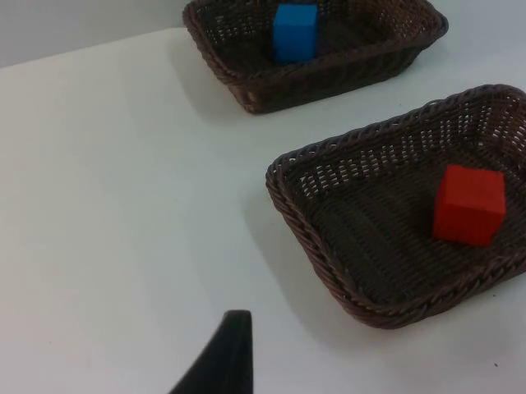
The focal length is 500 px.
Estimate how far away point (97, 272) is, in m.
0.466
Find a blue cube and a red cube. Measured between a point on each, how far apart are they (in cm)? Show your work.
Blue cube: at (294, 32), depth ~ 60.7 cm
Red cube: at (469, 205), depth ~ 42.8 cm
Offset in the image plane ~ 24.9 cm
Depth offset = 60.7 - 42.8 = 17.9 cm
Straight-line distance = sqrt(offset in the image plane**2 + depth offset**2) = sqrt(24.9**2 + 17.9**2) = 30.7 cm
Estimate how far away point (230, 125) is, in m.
0.595
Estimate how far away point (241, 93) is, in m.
0.566
